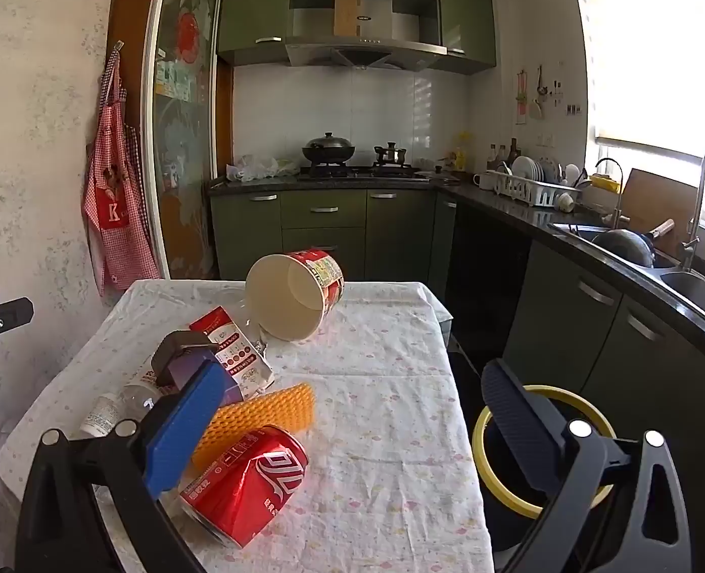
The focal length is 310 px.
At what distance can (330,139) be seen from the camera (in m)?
1.67

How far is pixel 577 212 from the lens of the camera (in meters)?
1.09

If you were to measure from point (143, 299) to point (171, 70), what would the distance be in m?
1.09

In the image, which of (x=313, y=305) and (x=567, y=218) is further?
(x=567, y=218)

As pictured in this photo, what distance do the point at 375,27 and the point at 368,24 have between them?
0.156 ft

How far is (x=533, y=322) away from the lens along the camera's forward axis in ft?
2.87

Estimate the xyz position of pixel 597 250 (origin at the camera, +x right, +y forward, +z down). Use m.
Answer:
(0.657, 0.638, -0.091)

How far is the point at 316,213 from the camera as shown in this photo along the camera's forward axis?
1.64m

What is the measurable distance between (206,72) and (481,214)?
1627 mm

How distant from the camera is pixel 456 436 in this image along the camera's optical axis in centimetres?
29.6

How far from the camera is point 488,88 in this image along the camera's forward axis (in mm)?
1627

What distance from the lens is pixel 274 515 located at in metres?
0.20

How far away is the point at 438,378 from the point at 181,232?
1.29m

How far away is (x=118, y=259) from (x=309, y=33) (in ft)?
5.92

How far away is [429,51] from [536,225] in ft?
4.06

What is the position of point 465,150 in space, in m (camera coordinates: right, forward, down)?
(0.823, 1.994, -0.980)

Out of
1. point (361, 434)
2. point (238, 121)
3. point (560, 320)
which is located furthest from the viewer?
point (238, 121)

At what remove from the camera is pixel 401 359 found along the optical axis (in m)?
0.42

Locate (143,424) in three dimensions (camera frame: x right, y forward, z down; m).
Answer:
(-0.060, 0.068, 0.040)

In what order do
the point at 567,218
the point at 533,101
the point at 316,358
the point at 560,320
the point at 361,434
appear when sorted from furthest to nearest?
the point at 533,101 > the point at 567,218 > the point at 560,320 > the point at 316,358 > the point at 361,434

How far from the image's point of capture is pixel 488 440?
39.3 cm

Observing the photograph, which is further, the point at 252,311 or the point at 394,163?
the point at 394,163

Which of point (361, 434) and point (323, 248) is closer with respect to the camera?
point (361, 434)
